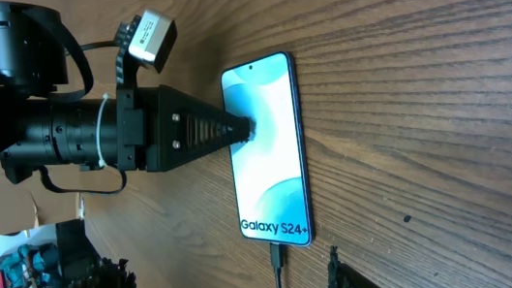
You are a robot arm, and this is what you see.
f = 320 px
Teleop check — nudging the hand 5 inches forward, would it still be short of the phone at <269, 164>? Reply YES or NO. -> YES
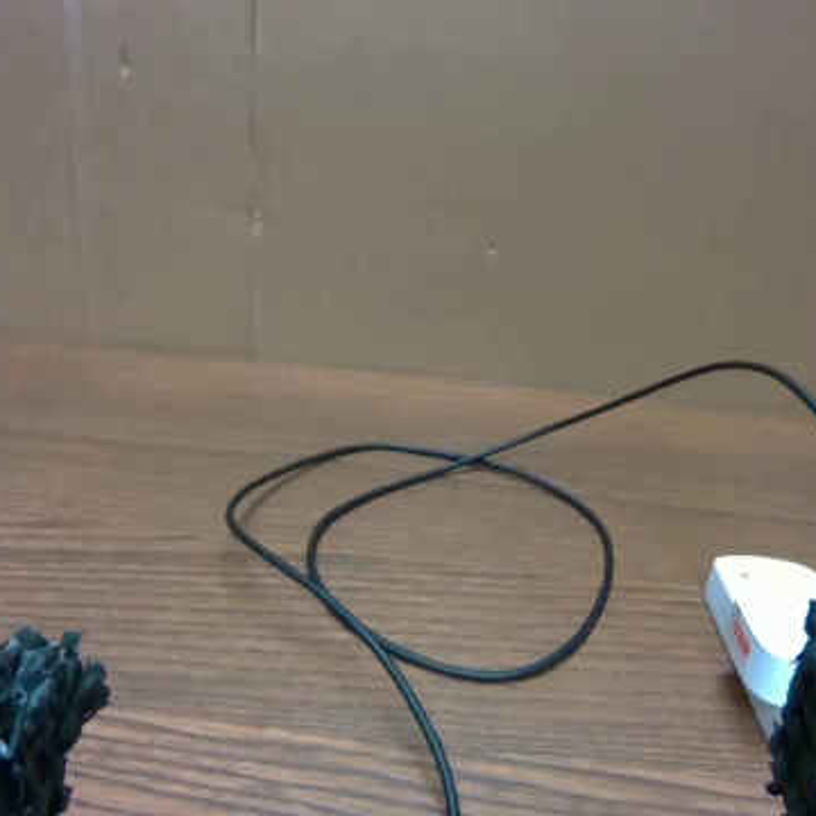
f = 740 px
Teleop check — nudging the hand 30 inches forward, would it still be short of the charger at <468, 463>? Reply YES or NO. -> NO
